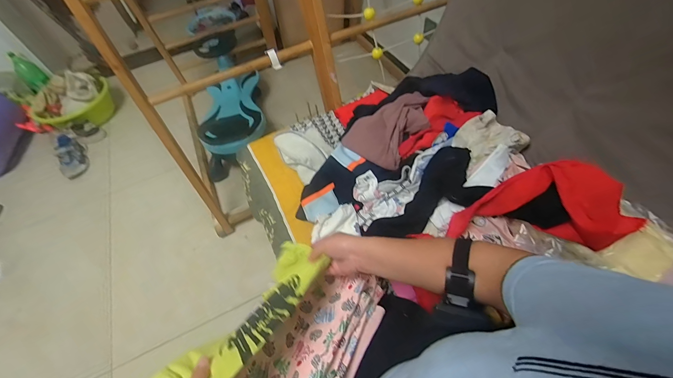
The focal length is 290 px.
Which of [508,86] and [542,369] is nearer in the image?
[542,369]

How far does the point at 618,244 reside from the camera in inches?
20.54

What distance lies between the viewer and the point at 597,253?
0.525m

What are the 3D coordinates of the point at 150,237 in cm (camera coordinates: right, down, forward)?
(-80.4, 20.8, 126.3)

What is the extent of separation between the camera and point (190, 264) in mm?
1180

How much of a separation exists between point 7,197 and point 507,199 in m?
2.265

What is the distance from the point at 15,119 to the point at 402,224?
7.495 ft

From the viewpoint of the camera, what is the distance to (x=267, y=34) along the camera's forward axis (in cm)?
179.1

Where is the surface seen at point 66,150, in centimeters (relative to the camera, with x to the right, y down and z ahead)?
(-142.0, -20.2, 153.8)

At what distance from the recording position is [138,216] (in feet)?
4.304

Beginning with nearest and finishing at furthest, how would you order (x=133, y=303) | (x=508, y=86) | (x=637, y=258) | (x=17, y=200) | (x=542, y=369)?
(x=542, y=369), (x=637, y=258), (x=508, y=86), (x=133, y=303), (x=17, y=200)

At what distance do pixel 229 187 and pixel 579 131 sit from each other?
130.1 cm

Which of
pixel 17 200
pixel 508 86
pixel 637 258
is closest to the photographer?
pixel 637 258

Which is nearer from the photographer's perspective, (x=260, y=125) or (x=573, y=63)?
(x=573, y=63)

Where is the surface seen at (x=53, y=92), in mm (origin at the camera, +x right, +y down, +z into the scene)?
(-1570, -537, 1624)

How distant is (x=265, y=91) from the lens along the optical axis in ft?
5.910

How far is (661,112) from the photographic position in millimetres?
550

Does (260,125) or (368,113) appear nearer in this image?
(368,113)

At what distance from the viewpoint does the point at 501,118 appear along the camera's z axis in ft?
2.708

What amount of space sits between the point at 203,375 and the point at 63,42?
273.9cm

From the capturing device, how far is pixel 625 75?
0.634m

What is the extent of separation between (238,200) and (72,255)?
737 mm

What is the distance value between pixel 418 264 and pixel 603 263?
369mm
